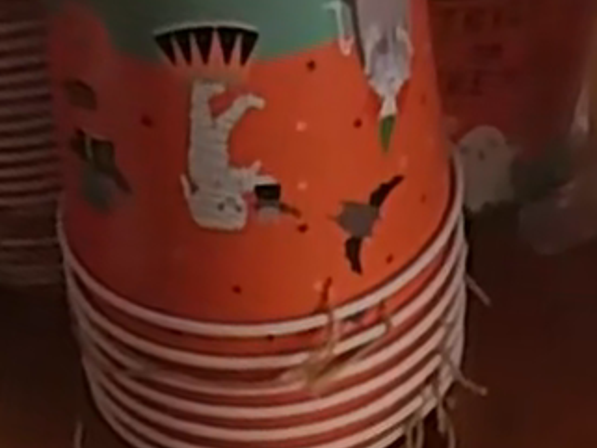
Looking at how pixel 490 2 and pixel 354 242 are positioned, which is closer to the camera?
pixel 354 242

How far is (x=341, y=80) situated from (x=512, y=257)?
0.682 ft

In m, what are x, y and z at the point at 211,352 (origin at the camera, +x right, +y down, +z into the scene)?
(-0.033, 0.048, 0.510)

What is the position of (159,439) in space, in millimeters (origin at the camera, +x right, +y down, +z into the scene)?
(-56, 86, 542)

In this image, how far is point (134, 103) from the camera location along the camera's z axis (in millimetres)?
458

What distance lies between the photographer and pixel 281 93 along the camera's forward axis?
0.45 meters

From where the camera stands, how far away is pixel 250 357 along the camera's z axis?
507mm

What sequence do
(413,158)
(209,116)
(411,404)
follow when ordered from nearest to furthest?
(209,116)
(413,158)
(411,404)

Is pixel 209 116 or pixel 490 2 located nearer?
pixel 209 116

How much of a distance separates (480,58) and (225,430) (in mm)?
204

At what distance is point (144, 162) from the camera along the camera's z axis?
47.2 cm

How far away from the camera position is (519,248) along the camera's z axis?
636mm

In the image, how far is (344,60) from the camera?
0.45m

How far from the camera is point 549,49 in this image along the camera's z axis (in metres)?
0.63

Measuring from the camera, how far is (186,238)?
0.48 m

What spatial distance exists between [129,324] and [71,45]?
115mm

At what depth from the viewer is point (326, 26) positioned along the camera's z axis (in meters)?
0.44

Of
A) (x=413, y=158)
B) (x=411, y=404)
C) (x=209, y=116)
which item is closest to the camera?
(x=209, y=116)

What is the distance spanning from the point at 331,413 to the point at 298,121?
0.12m

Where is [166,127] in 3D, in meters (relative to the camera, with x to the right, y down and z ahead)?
(-0.044, -0.032, 0.457)

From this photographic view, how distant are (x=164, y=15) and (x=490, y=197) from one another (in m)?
0.26

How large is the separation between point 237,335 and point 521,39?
0.21 meters

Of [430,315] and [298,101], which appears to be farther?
[430,315]
